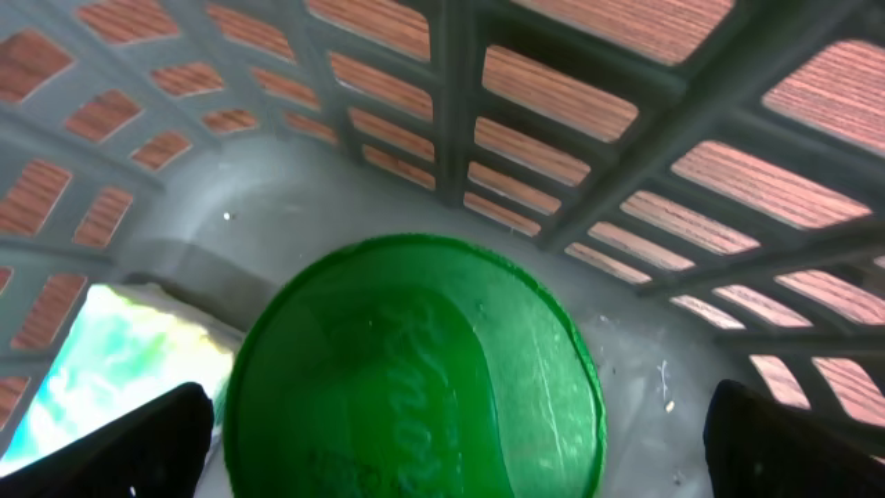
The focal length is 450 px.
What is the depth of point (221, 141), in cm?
15.6
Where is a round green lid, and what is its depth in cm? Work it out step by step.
Location: (416, 392)
Edge pixels: (235, 365), (592, 365)
Apparent span = 592 - 235 = 357 px
True span ~ 6.1 cm
Depth = focal length * true span / apparent span = 450 * 6.1 / 357 = 7.7 cm
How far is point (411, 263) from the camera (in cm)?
7.7
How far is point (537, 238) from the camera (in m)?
0.143
